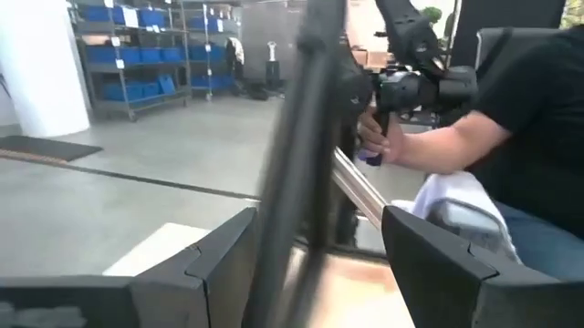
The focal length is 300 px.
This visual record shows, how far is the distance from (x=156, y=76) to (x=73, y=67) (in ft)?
2.922

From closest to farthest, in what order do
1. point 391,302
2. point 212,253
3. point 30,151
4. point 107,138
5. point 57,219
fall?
point 212,253
point 391,302
point 57,219
point 30,151
point 107,138

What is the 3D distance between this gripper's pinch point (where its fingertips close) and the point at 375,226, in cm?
20.9

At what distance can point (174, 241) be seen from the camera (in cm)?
30.0

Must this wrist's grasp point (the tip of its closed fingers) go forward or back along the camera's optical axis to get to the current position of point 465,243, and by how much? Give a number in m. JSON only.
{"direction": "back", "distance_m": 0.034}

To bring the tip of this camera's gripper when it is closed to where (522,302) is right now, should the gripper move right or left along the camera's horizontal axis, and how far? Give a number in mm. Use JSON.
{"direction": "right", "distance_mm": 28}

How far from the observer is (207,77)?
4.323 metres

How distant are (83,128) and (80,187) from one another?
1.598 meters

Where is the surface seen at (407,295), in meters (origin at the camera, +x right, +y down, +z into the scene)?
(0.034, 0.038, 0.087)

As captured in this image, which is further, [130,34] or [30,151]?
[130,34]

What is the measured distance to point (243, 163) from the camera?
2668 mm

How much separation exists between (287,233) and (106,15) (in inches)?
163.70

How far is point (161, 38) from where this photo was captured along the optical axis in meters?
3.787

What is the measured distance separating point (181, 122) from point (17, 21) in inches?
70.75

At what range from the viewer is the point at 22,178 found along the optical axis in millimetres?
2332

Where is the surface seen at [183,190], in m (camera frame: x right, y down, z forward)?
(-0.804, 0.183, 2.177)

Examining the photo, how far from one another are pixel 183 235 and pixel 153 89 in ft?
13.416

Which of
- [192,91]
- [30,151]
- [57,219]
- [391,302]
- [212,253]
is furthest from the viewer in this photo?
[192,91]

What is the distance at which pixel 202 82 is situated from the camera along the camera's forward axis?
168.69 inches

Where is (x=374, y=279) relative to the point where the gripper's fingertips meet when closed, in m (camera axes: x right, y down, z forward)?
(0.066, 0.089, 0.171)

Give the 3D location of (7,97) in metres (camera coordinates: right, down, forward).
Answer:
(-3.081, -0.735, 3.174)

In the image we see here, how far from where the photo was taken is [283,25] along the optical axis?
173.15 inches

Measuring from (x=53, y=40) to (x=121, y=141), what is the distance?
3.990 feet

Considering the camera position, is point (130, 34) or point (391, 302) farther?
point (130, 34)

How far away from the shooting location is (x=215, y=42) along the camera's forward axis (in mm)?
4295

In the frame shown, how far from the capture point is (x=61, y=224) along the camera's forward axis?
1.734 m

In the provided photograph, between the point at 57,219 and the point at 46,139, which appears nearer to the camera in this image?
the point at 57,219
